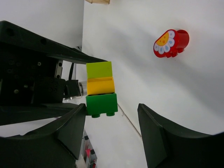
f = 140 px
Taken left-right from the claw, the red flower-printed lego @ (170,42) is located 11 cm to the right.
From the end effector fingertips to the green brick @ (101,104) it is 1 cm.
The approach-axis offset between the TCP and the red flower-printed lego @ (170,42) is 14 cm.
